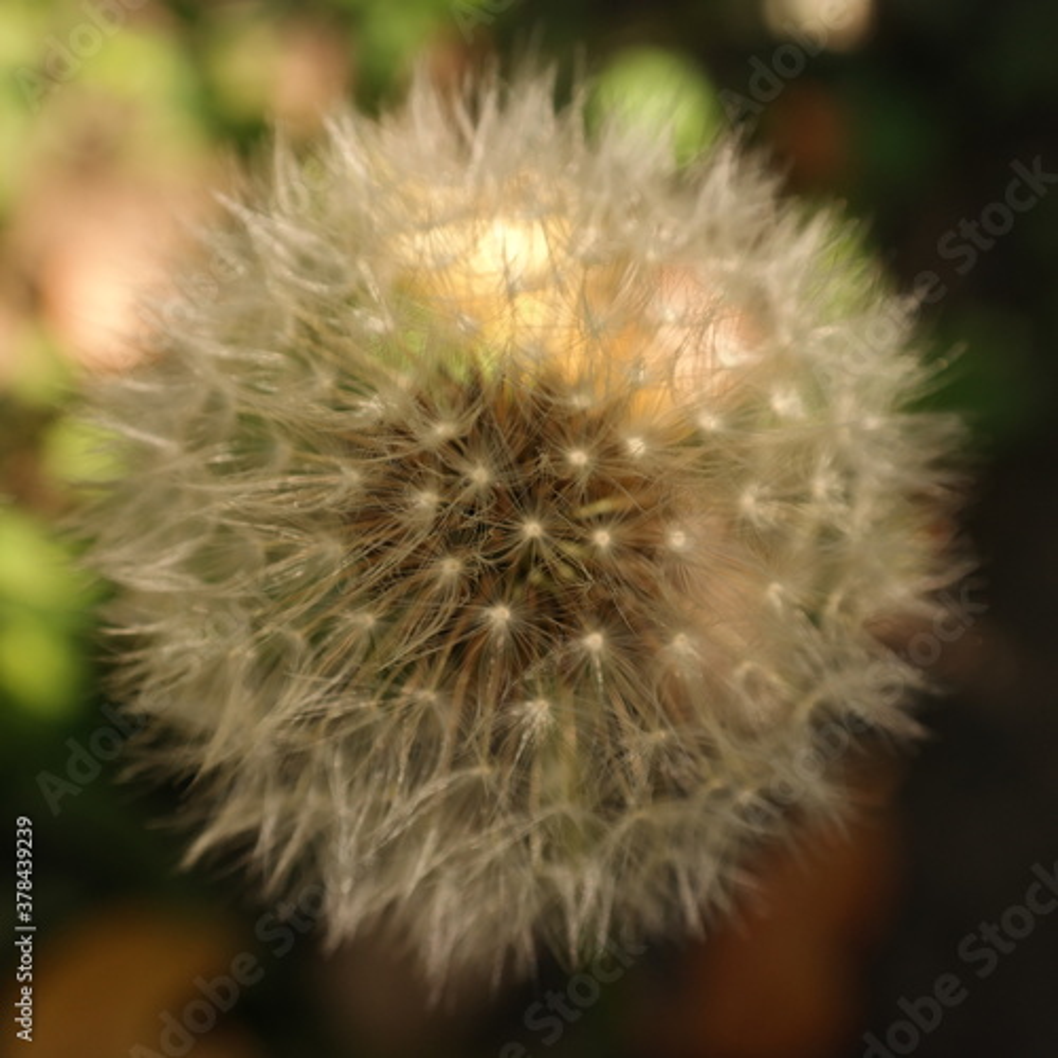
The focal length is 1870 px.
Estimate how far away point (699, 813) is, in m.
0.10
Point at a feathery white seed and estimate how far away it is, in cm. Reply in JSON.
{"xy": [498, 515], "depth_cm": 9.0}
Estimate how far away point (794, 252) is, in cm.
9.8
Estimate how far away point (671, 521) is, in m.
0.09
